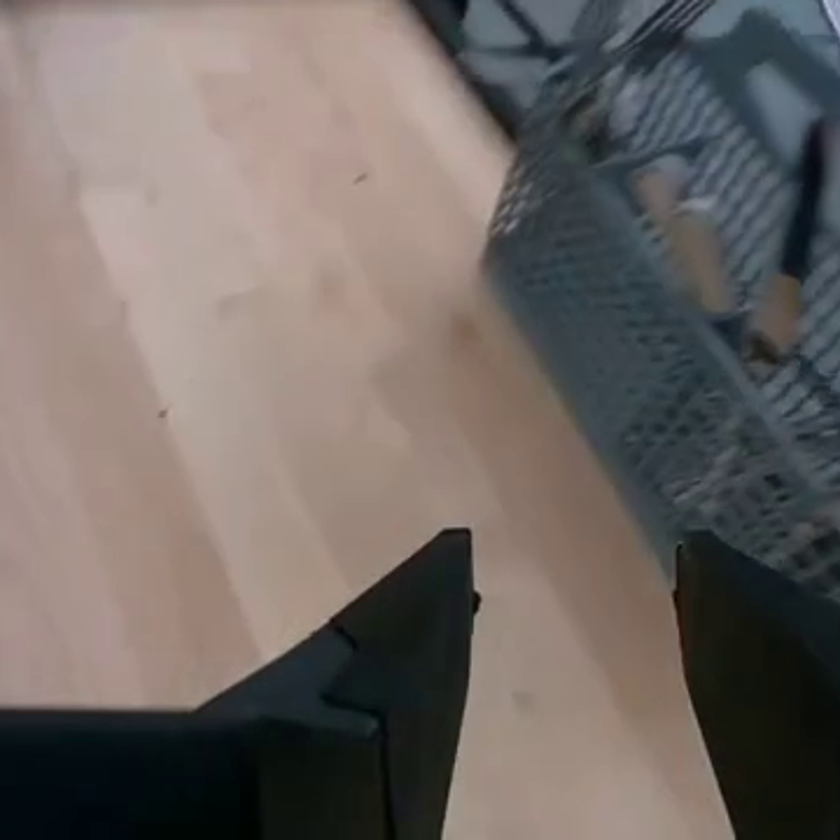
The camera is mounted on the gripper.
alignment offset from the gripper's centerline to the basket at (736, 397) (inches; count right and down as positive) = 3.5, 1.9
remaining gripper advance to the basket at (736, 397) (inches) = 8.5
